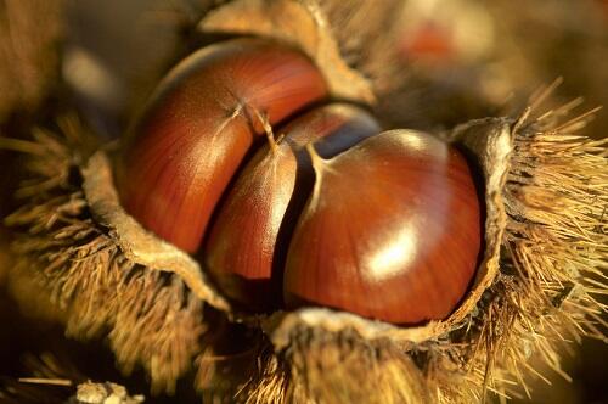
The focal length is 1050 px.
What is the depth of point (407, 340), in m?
0.121
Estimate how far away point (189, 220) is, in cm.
12.9
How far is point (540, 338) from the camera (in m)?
0.128
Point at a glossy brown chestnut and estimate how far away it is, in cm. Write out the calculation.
Position in the image: (207, 130)
Edge pixels: (134, 215), (282, 45)
Size in pixels = sqrt((282 - 134)^2 + (215 - 45)^2) = 225 px
Physical size ≈ 2.8 cm
Distance from the camera = focal length * physical size / size in pixels = 1050 * 2.8 / 225 = 13.1 cm
